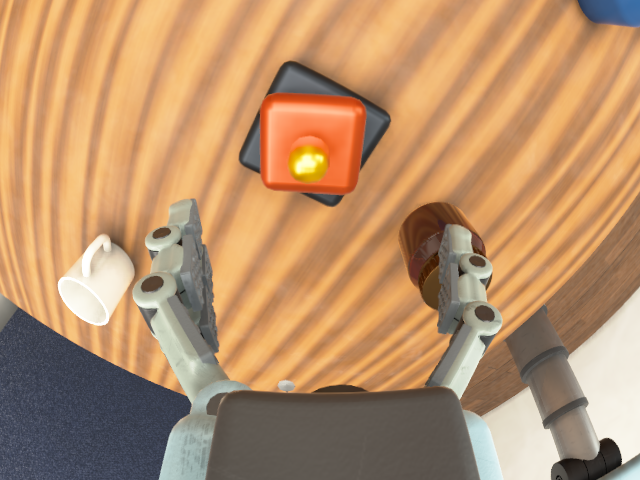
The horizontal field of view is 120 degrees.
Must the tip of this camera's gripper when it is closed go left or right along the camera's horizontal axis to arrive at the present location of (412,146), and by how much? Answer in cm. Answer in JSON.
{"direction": "right", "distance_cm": 8.8}

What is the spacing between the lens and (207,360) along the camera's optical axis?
66 millimetres

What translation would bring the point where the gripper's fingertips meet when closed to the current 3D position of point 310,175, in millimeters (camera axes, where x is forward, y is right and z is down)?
(53, -8, -42)

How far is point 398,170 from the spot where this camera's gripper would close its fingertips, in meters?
0.179

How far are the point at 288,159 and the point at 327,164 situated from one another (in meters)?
0.027

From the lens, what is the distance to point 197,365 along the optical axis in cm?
6.4

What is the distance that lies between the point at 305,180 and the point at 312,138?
3.3 centimetres

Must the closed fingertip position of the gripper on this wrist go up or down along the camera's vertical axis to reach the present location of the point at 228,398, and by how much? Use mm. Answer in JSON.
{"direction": "down", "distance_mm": 21}

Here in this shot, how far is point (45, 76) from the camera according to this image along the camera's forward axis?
0.218 meters

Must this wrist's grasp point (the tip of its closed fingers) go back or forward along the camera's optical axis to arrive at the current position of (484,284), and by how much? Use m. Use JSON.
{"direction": "back", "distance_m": 0.033}

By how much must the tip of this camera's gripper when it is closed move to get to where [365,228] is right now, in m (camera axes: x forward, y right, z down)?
(0.185, 0.048, -0.012)

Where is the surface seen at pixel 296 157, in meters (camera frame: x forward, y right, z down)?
(0.194, -0.015, -0.054)

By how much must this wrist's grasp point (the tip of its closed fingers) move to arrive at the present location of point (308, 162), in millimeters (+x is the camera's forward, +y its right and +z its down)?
(48, -9, -49)

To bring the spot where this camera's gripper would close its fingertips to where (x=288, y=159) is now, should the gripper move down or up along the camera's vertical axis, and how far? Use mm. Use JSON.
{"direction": "up", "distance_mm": 54}

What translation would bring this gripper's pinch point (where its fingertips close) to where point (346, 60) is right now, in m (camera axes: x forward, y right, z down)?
(0.088, 0.021, -0.156)

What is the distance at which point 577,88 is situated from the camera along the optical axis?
0.221 meters

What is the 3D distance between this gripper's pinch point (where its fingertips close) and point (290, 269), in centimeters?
22.6

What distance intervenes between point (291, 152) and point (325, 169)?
2.6 cm

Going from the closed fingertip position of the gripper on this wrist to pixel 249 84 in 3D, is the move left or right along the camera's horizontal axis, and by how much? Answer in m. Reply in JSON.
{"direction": "left", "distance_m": 0.066}

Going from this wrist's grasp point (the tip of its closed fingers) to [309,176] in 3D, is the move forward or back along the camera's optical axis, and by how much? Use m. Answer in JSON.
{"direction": "forward", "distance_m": 0.054}
